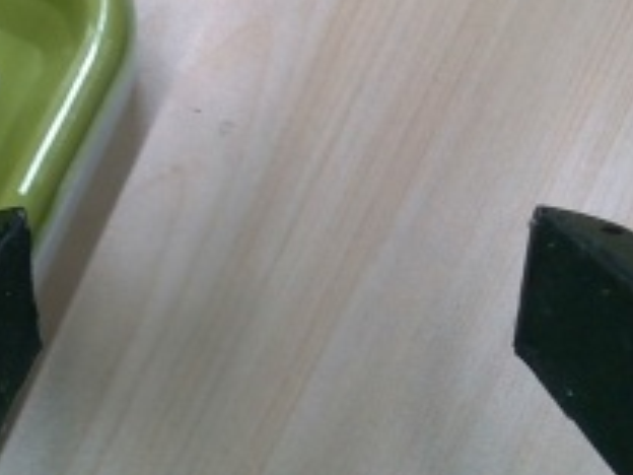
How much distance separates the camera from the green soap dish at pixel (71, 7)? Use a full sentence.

The green soap dish at pixel (71, 7) is at a depth of 117 mm.

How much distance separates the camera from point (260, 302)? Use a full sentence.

Point (260, 302) is at a depth of 146 mm.

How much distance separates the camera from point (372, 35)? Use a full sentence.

Point (372, 35) is at a depth of 157 mm.

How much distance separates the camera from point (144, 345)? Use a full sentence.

Point (144, 345) is at a depth of 138 mm.

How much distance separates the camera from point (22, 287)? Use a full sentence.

Point (22, 287) is at a depth of 85 mm.

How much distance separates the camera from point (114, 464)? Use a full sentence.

Point (114, 464) is at a depth of 135 mm.

